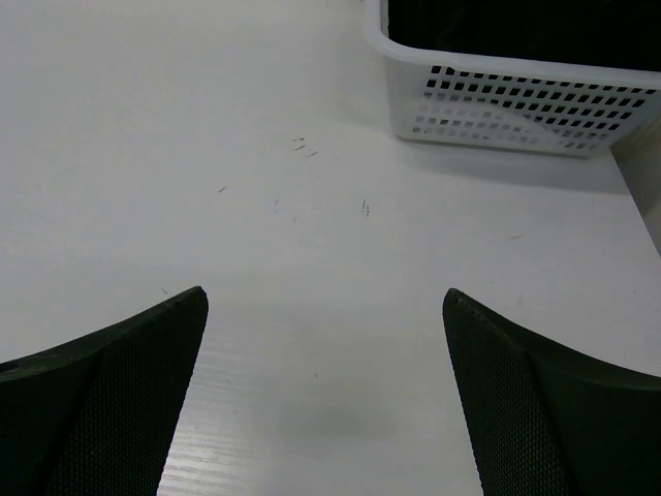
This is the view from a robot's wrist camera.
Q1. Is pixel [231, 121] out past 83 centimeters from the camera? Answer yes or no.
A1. No

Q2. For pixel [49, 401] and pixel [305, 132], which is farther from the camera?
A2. Pixel [305, 132]

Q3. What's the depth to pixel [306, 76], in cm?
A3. 41.6 centimeters

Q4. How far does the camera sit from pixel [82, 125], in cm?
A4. 36.1 centimeters

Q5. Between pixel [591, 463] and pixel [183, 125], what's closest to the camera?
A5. Pixel [591, 463]

